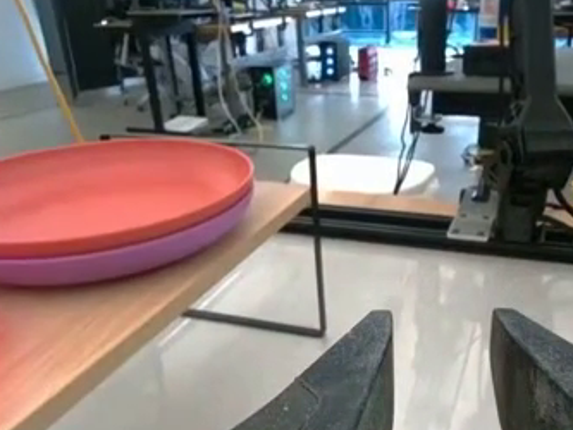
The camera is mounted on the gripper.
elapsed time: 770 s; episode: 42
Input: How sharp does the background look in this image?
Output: Somewhat blurry
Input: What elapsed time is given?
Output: 770 s
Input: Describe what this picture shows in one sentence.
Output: A red plate stacked on a purple one sits on a wooden shelf with a dark metal frame, with dark gripper fingers in the foreground and a room with desks and computers behind.
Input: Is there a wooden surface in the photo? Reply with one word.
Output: Yes
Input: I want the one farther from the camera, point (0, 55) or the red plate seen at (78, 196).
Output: point (0, 55)
